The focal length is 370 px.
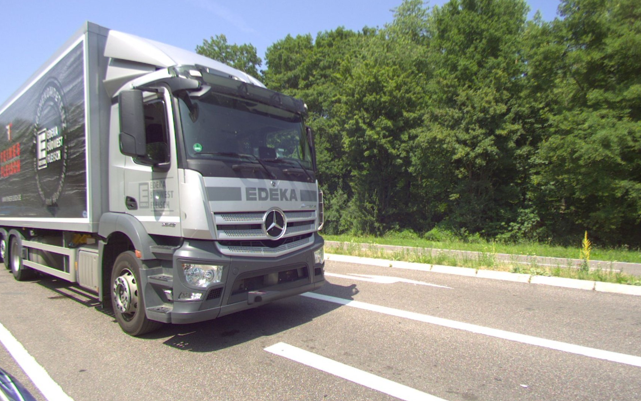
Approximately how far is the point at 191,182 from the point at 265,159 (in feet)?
3.53

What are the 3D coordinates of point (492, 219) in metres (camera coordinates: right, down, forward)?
(10.82, 1.17, 23.73)

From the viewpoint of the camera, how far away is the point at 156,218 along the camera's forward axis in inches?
157

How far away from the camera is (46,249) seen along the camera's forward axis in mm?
6249

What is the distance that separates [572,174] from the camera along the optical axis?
740 inches

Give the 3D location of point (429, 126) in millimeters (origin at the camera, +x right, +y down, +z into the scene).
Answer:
(6653, -4406, 23068)

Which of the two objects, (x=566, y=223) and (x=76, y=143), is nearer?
(x=76, y=143)

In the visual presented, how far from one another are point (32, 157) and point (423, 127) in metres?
24.2

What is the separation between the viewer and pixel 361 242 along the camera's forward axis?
33.7 ft

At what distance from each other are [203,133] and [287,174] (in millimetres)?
2018

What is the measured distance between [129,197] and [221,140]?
227 cm

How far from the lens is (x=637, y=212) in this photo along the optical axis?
2124 cm

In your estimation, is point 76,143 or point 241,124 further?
point 241,124

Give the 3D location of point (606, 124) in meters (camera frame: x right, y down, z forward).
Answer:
(13.07, -3.39, 17.37)

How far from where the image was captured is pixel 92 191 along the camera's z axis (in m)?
4.90

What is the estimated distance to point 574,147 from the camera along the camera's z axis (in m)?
18.0

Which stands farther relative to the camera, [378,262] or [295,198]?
[378,262]

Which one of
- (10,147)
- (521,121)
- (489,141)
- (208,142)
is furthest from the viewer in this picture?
(521,121)

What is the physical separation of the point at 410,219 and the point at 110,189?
24.7 meters

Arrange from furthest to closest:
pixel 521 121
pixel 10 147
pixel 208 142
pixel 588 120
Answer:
pixel 521 121, pixel 588 120, pixel 10 147, pixel 208 142

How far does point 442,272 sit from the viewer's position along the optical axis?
327 inches

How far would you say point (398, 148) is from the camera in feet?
81.6

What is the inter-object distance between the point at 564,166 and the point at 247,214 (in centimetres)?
2212
